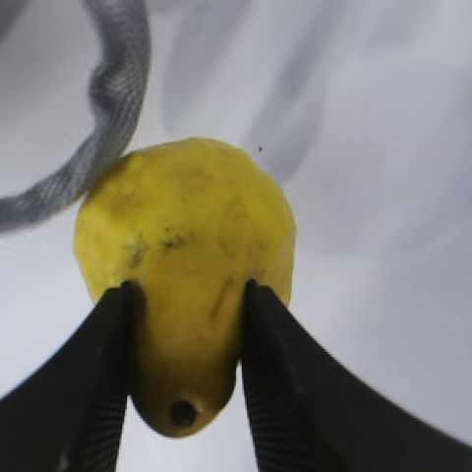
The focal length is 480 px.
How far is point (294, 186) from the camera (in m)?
0.221
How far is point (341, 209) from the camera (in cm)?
22.0
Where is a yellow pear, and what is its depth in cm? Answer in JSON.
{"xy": [187, 237], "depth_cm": 11.1}
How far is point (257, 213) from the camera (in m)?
0.121
